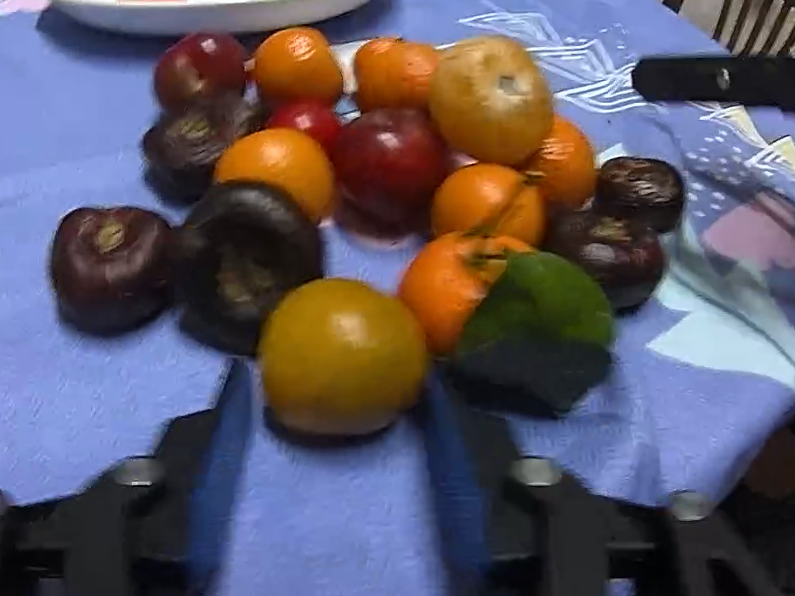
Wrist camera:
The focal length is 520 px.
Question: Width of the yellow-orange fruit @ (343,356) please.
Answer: Approximately 1.5 inches.

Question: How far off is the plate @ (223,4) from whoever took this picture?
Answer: Approximately 9.2 inches.

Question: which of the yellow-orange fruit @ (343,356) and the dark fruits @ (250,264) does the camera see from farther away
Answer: The dark fruits.

